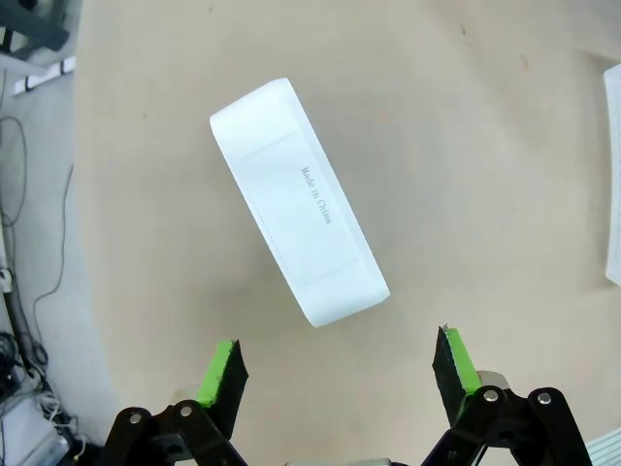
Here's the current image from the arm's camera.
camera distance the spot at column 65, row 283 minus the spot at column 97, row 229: 73.2 cm
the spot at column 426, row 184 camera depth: 24.4 cm
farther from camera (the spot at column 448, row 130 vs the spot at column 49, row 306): the spot at column 49, row 306
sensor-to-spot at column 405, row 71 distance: 22.9 cm
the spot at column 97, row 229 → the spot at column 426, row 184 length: 26.7 cm
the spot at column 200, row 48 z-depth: 23.1 cm
